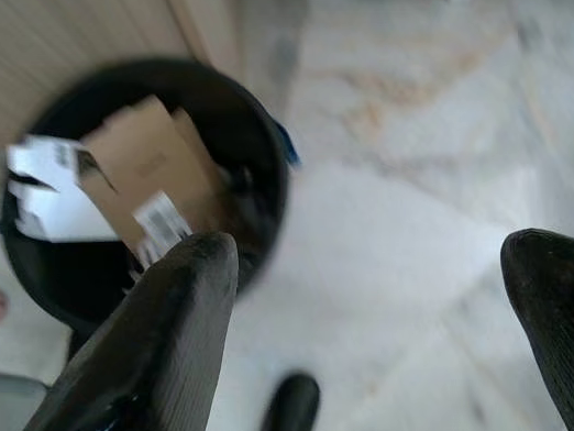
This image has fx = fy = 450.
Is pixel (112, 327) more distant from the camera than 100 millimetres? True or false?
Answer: False
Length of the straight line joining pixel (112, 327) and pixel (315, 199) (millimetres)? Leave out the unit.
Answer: 673
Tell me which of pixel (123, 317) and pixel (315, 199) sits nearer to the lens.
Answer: pixel (123, 317)
